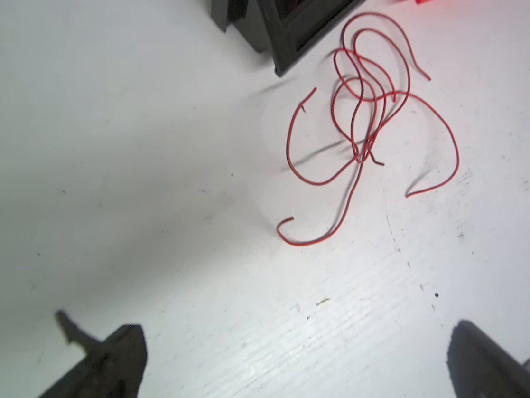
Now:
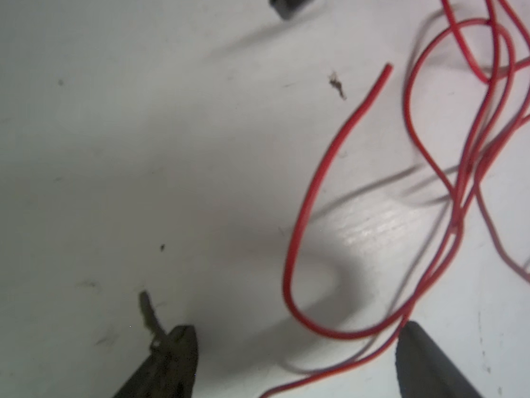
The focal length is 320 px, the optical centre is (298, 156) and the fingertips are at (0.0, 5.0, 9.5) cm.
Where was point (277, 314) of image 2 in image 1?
[284, 209]
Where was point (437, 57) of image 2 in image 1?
[342, 95]
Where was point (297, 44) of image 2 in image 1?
[284, 91]
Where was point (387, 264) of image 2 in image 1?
[335, 187]
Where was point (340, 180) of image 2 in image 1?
[307, 146]
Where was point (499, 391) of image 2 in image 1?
[408, 264]
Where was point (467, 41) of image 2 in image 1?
[351, 87]
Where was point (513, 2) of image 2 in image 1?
[372, 72]
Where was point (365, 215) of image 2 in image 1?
[321, 162]
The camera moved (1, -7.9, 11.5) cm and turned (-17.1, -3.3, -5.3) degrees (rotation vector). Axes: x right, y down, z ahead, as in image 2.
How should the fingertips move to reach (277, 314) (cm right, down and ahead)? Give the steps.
In image 1: (284, 209)
Lens distortion: small
With the camera's turn undone = (284, 209) rotated by (17.1, 3.3, 5.3) degrees = (302, 112)
Shift in y = 112 − 314 = -202 px
Pixels from centre = 112 − 156 = -44 px
Depth = (focal length × move down − pixels from centre × move ahead) / shift = (320 × (-7.9) − (-44) × 11.5) / (-202) = (-2528 − (-506)) / (-202) = -2022 / (-202) = 10.0 cm
Right of the camera ≈ -0.6 cm
Down from the camera ≈ 4.6 cm
From the fingertips = (right, down, depth) − fingertips = (-0.6, 4.6, 10.0) − (0.0, 5.0, 9.5) = (-0.6, -0.4, 0.5) cm
Between the fingers? maybe
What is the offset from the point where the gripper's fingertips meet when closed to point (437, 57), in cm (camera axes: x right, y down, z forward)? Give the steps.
In image 1: (342, 95)
Lens distortion: small, but non-square pixels can throw off triangulation
Estimated depth ≈ 10.3 cm
Right of the camera ≈ 4.5 cm
Down from the camera ≈ -3.0 cm
From the fingertips = (right, down, depth) − fingertips = (4.5, -3.0, 10.3) − (0.0, 5.0, 9.5) = (4.5, -8.0, 0.8) cm
Between the fingers? no
